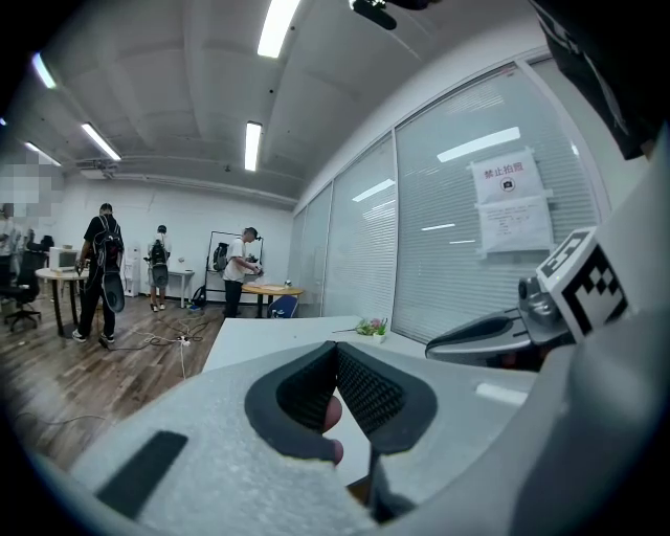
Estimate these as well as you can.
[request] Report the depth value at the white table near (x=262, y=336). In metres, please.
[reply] 0.728
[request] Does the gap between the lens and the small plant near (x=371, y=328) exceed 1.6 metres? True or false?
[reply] False.
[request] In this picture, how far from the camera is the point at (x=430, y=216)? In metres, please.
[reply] 0.846
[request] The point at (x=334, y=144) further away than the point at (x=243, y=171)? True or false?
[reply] False.
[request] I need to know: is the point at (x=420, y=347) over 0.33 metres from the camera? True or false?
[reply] True.
